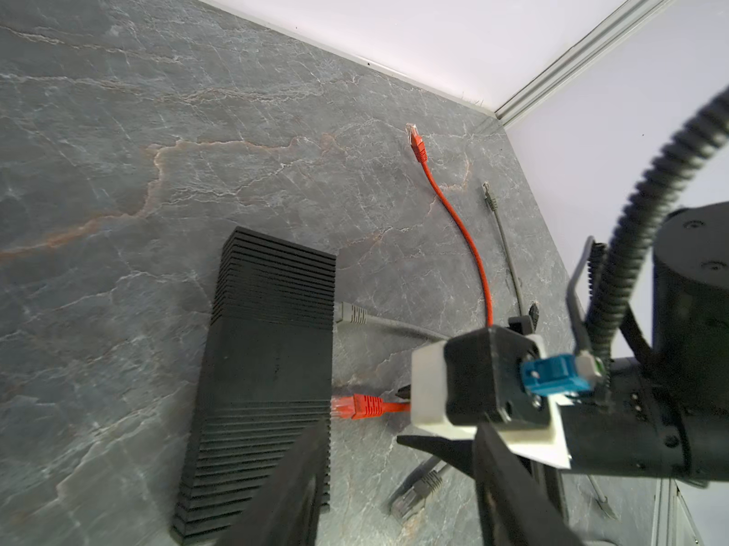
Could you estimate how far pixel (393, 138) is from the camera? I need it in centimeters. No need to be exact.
36 centimeters

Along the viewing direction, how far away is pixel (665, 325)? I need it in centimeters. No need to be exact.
12 centimeters

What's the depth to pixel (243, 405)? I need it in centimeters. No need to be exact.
16 centimeters

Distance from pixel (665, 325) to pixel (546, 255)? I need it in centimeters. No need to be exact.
45 centimeters

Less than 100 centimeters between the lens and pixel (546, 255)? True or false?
true

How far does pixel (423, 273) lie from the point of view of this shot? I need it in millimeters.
309 millimeters

